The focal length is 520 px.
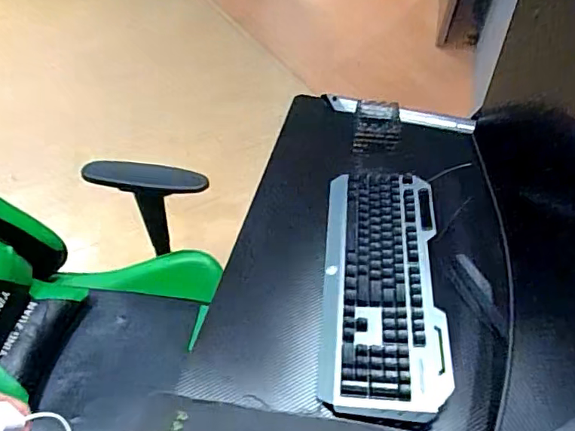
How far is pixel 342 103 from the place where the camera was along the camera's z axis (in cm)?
112.7

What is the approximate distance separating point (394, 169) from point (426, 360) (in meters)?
0.390

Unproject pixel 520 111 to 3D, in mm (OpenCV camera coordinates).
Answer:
(499, -221, 1110)

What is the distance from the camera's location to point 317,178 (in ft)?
3.361

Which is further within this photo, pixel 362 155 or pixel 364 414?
pixel 362 155

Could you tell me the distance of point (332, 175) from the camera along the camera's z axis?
1016 mm

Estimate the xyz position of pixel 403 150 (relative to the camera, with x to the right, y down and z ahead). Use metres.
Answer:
(0.226, -0.126, 1.005)

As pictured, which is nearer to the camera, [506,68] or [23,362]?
[23,362]

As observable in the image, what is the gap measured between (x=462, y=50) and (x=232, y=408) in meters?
2.293

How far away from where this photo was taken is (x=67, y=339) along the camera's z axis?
3.395ft

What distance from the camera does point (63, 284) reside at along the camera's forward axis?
1097mm

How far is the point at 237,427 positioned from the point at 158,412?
385 millimetres

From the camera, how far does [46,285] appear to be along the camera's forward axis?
41.37 inches

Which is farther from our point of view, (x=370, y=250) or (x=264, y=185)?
(x=264, y=185)

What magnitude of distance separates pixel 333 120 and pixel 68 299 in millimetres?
667

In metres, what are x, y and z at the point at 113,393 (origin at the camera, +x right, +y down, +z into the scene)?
(-0.339, 0.349, 1.001)

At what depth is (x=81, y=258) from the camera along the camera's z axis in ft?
5.797

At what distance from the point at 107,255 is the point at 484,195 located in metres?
1.366

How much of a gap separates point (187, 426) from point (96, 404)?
406mm

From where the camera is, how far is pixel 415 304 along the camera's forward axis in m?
0.760

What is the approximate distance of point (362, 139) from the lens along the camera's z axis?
3.419 feet

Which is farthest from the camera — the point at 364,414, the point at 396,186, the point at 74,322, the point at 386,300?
the point at 74,322

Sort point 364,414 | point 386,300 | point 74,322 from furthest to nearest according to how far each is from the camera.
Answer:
1. point 74,322
2. point 386,300
3. point 364,414
